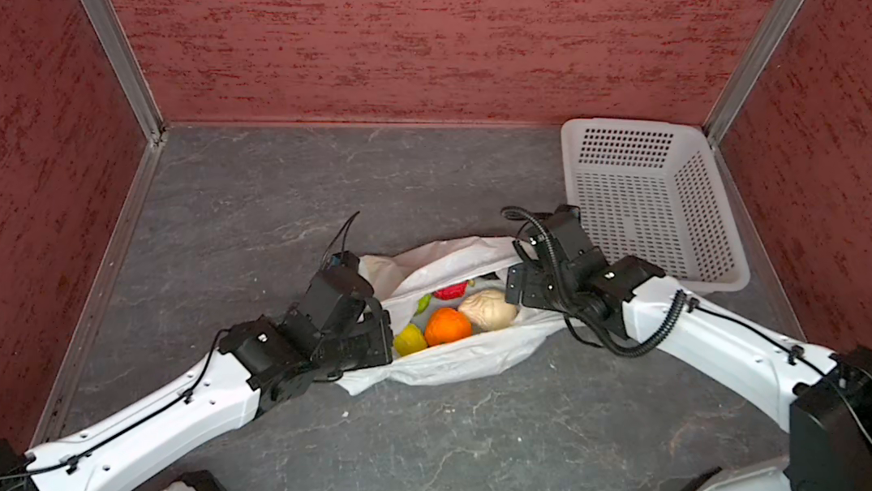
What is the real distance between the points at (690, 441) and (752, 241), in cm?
46.2
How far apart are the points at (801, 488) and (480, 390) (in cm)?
46.5
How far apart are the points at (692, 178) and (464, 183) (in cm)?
42.0
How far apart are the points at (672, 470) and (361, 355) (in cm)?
48.1
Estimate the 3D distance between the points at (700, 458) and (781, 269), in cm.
43.1
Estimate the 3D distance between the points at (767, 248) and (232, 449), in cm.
100.2
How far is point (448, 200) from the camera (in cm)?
112.5
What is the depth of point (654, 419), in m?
0.869
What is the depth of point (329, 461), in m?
0.821
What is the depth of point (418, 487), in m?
0.802
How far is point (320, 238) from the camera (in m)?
1.080
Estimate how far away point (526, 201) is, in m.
1.131
